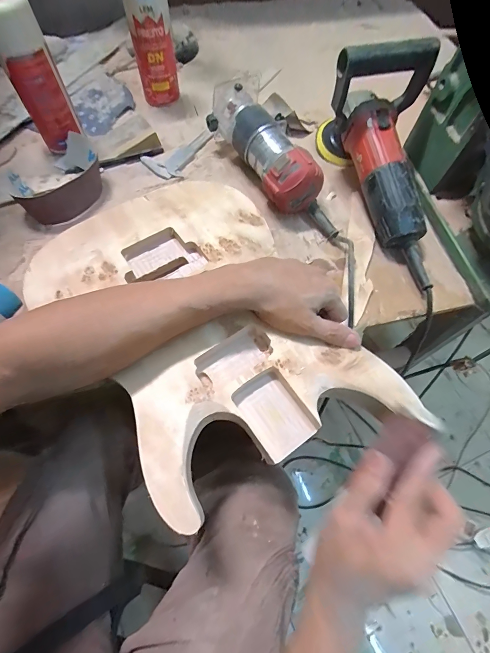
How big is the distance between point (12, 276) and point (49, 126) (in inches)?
9.55

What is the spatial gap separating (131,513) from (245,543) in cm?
66.8

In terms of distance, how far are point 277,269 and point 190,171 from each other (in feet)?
0.954

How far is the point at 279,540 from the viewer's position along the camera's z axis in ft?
1.191

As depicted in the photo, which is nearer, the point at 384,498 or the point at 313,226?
the point at 384,498

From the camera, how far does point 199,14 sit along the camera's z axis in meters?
0.753

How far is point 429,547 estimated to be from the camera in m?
0.240

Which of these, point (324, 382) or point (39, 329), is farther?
point (324, 382)

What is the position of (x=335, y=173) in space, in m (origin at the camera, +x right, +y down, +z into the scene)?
(0.151, -0.254, 0.537)

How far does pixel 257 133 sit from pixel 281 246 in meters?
0.168

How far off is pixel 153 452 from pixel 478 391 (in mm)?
1200

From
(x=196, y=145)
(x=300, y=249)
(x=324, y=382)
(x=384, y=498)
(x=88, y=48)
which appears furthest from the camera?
(x=88, y=48)

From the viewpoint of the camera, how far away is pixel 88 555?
0.443 meters

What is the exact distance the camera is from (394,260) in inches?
18.33

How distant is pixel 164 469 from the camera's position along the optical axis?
0.292m

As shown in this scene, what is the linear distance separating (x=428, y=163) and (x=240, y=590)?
610mm

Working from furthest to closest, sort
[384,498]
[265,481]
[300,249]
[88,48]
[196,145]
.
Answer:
1. [88,48]
2. [196,145]
3. [300,249]
4. [265,481]
5. [384,498]

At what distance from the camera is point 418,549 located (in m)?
0.240

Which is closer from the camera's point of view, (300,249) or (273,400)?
(273,400)

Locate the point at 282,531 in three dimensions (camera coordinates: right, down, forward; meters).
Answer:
(0.042, 0.234, 0.367)

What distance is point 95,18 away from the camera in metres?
0.686

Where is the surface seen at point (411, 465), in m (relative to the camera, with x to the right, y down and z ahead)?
(0.134, 0.112, 0.260)

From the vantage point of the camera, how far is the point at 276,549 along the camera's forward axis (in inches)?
14.13
